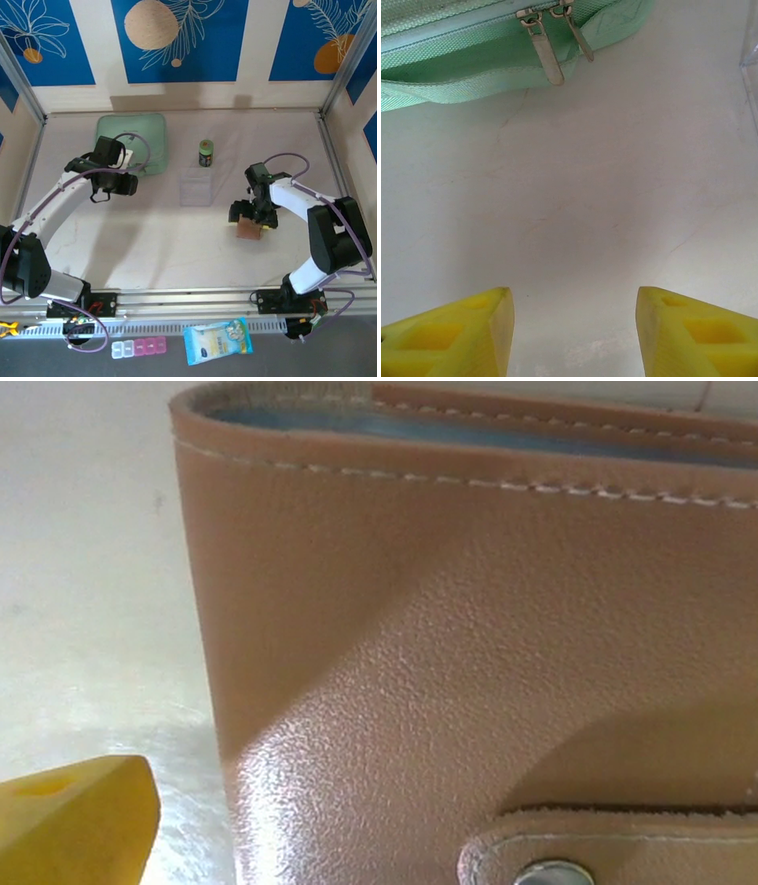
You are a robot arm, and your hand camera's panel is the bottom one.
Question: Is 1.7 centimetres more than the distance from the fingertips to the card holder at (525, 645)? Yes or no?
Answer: No

